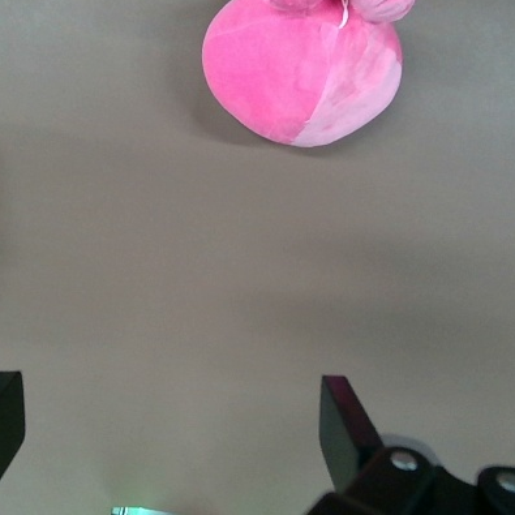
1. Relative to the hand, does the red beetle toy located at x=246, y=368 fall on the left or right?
Not in the image
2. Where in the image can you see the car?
Not visible
